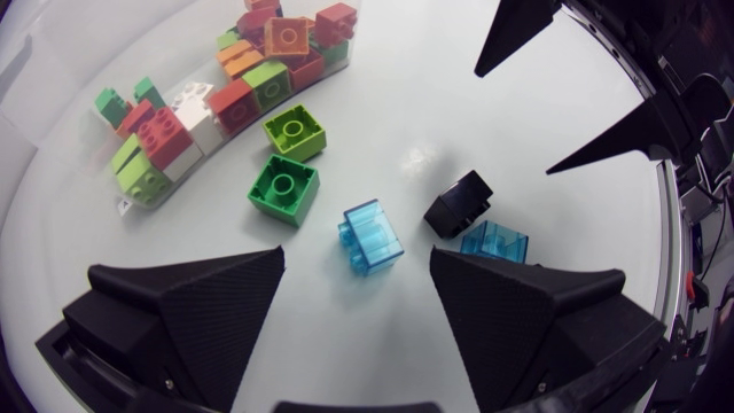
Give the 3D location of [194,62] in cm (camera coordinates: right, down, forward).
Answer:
(-9.1, -7.0, 11.3)

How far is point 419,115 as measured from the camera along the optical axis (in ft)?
0.662

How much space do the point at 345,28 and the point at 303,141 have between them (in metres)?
0.107

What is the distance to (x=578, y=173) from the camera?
184 mm

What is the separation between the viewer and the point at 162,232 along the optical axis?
14.9cm

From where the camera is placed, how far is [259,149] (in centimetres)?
18.2

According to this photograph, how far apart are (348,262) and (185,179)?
136 millimetres

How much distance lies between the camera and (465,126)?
0.199m

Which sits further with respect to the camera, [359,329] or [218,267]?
[359,329]

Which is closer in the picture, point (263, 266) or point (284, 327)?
point (263, 266)

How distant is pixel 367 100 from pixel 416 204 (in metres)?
0.098

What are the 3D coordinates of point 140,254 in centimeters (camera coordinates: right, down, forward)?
(-16.1, 5.0, 14.0)

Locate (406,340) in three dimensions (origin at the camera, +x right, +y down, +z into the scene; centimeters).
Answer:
(2.9, 8.7, 12.8)

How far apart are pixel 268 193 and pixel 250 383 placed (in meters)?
0.121

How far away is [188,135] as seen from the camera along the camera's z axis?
0.146 meters

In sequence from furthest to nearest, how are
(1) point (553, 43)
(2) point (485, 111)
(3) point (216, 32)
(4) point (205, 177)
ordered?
(1) point (553, 43), (2) point (485, 111), (4) point (205, 177), (3) point (216, 32)

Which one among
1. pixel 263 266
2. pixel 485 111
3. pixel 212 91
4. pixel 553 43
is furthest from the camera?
pixel 553 43

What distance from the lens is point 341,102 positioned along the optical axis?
8.07 inches

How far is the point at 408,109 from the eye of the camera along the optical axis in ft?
0.669

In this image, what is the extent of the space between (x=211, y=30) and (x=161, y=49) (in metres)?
0.030

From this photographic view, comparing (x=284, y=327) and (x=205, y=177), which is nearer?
(x=284, y=327)

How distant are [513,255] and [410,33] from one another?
260 mm

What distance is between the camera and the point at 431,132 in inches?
7.63
